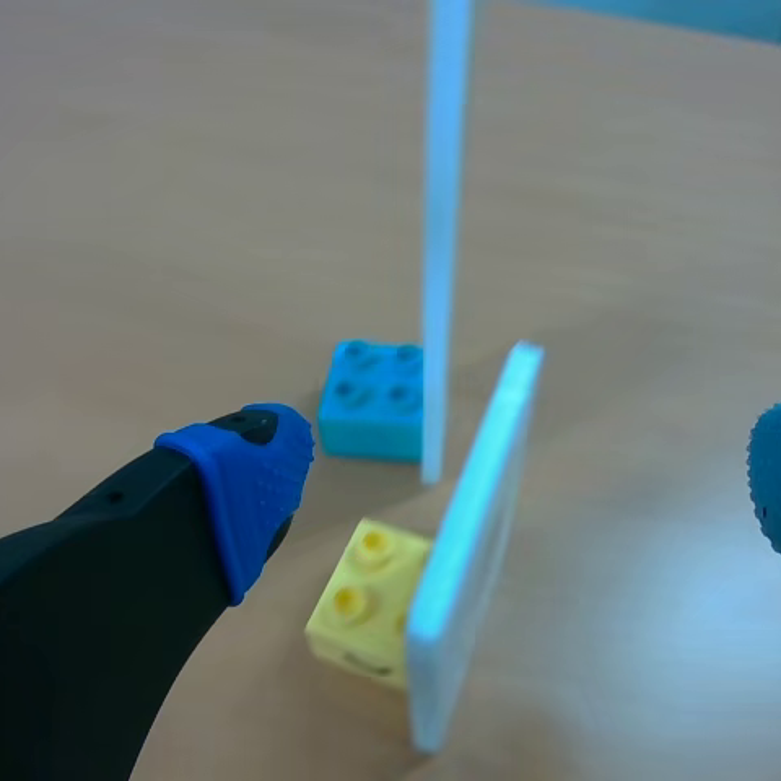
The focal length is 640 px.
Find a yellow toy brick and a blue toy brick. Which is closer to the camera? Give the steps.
Yellow toy brick: pixel (360, 619), depth: about 14.6 cm
Blue toy brick: pixel (370, 399), depth: about 17.6 cm
Comparison: 14.6 < 17.6
Closer to the camera: yellow toy brick
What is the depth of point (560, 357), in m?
0.225
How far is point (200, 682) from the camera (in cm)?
14.7
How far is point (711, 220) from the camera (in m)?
0.290
